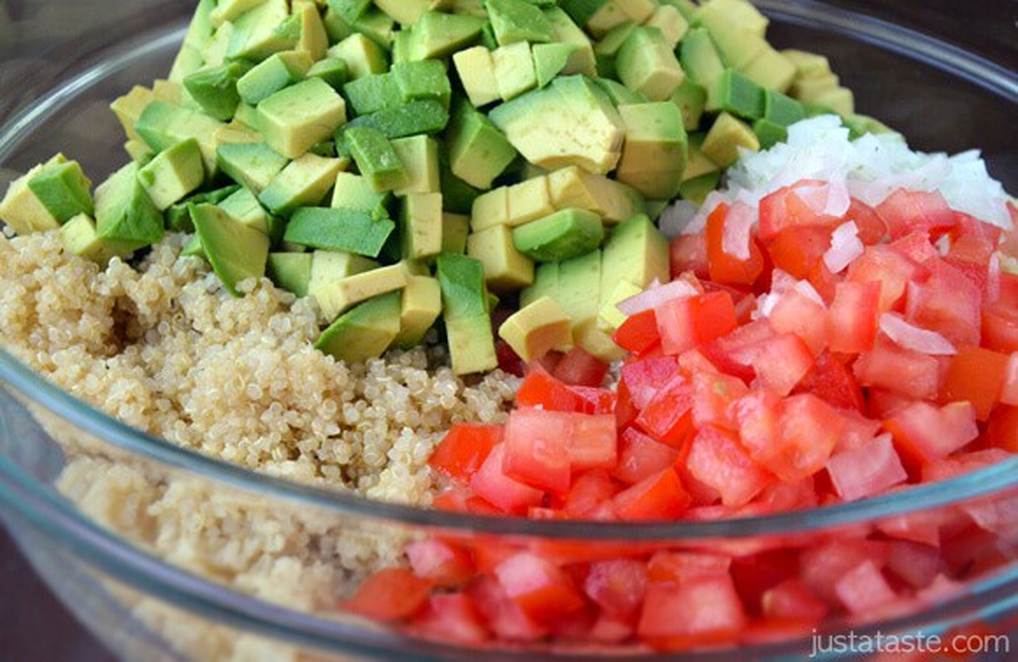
Input: Can you tell how far the white onion piece at x=657, y=297 is from the camera (centimetres)? Answer in JSON.
Output: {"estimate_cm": 30.4}
Input: what length is the green avocado cube at x=339, y=230
Use centimetres. Answer in JSON.
Output: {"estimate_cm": 1.8}
Input: Between the diced avocado at x=564, y=125 and the white onion piece at x=657, y=297, what's the distance (centimetres)? Answer in JSON.
Output: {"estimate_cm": 3.6}
Input: The diced avocado at x=564, y=125 less wide than 3 centimetres? Answer in JSON.
Output: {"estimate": true}
Input: What is the length of the white onion piece at x=657, y=297 at its widest or tallest, whichever is longer (centimetres)? Answer in JSON.
Output: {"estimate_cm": 1.3}
